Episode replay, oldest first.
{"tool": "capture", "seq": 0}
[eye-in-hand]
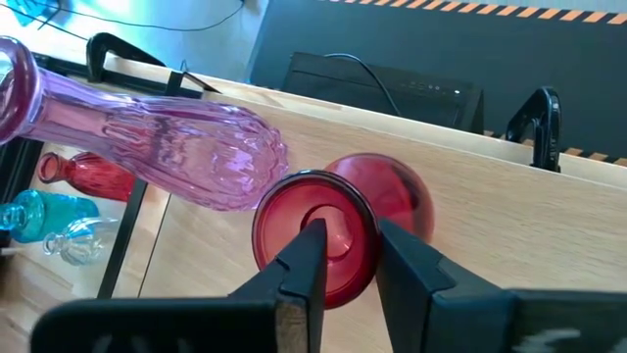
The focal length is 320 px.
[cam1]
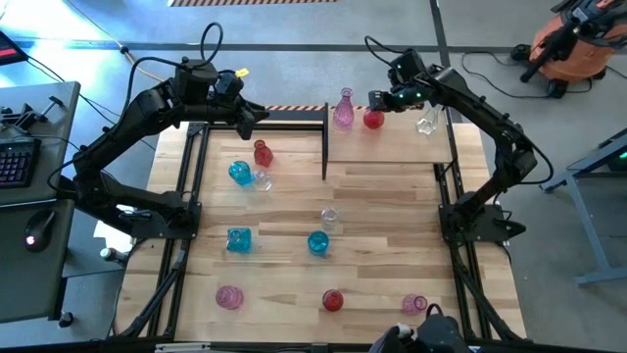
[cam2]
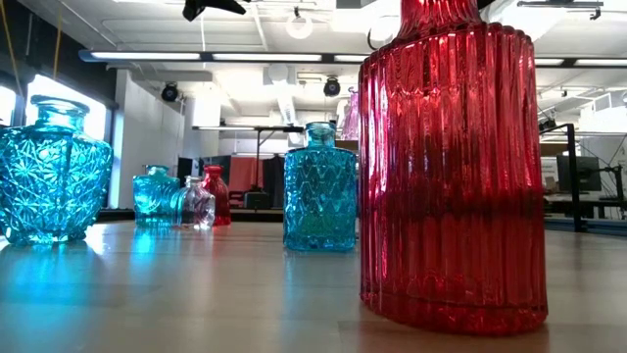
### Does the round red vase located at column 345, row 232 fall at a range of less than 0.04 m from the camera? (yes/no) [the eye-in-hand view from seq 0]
No

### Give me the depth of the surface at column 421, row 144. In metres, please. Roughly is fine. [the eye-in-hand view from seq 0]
0.19 m

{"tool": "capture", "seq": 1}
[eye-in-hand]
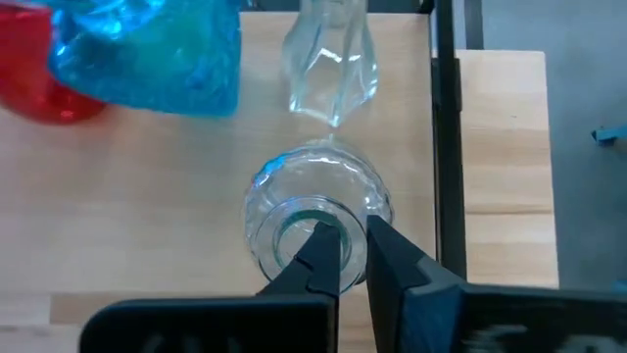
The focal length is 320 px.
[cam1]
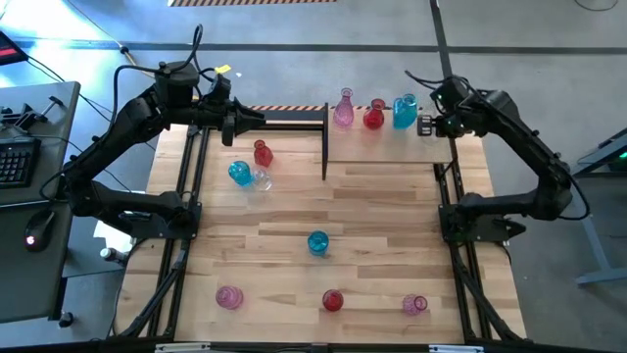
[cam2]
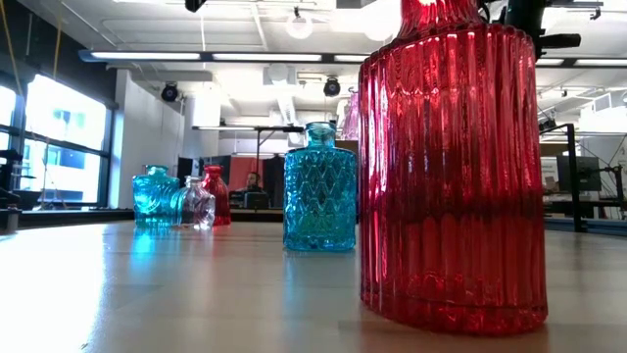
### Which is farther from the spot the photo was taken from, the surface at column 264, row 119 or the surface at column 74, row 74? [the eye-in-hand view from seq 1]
The surface at column 264, row 119

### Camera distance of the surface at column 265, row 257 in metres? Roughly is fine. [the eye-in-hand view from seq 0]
0.11 m

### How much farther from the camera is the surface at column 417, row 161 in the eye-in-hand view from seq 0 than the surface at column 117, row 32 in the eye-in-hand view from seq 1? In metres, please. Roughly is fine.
0.07 m

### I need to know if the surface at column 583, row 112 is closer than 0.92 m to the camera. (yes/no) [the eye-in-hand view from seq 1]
No

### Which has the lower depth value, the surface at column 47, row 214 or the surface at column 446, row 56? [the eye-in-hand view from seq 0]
The surface at column 47, row 214

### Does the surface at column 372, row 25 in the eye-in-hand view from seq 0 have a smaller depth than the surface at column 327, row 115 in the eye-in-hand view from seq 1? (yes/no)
No

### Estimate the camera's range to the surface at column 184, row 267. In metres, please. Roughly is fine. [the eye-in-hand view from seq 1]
0.21 m

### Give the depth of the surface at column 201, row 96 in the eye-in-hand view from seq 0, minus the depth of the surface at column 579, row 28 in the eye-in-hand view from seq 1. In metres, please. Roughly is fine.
-1.08 m

